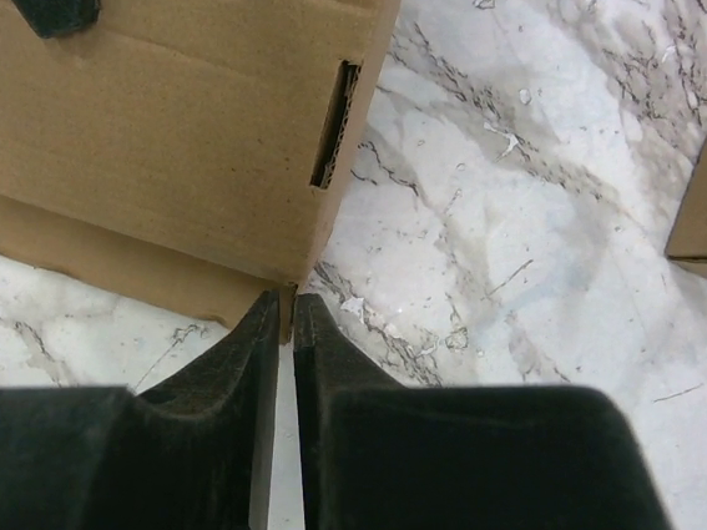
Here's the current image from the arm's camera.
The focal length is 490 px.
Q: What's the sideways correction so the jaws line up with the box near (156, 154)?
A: Left by 3.1 cm.
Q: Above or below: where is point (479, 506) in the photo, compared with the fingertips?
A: Below.
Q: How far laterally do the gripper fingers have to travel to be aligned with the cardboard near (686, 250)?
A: Right by 15.3 cm.
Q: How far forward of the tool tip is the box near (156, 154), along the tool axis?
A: Approx. 1.3 cm.
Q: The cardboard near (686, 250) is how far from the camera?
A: Approx. 18.8 cm.
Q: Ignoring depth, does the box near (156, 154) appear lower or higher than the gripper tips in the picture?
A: Higher.
